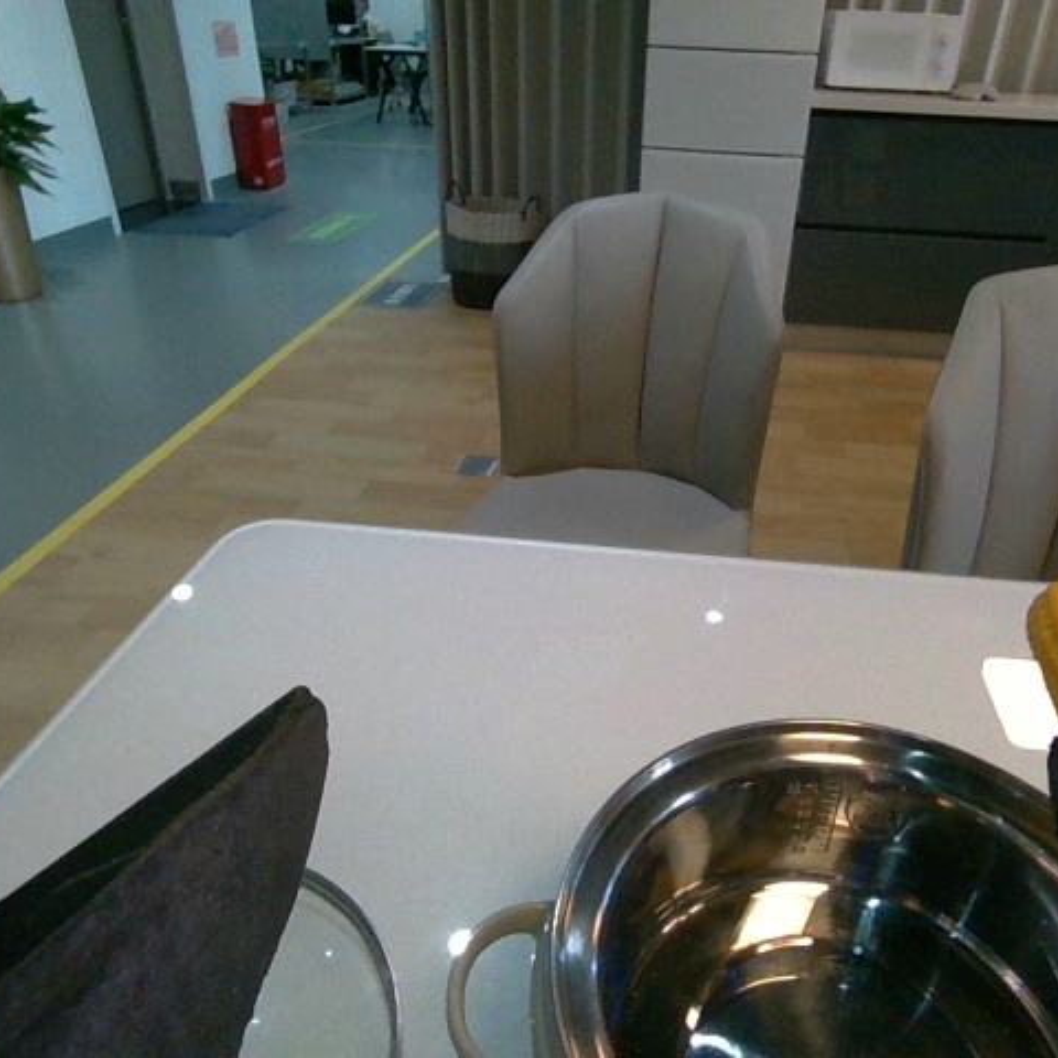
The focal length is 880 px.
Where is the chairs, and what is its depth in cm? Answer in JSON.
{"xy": [638, 351], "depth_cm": 149.9}
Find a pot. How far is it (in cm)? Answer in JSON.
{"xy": [827, 807], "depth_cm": 39.8}
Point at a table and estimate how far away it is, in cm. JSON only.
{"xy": [519, 660], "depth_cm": 67.5}
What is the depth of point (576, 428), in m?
1.564
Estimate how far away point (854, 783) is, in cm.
39.5
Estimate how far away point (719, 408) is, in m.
1.438
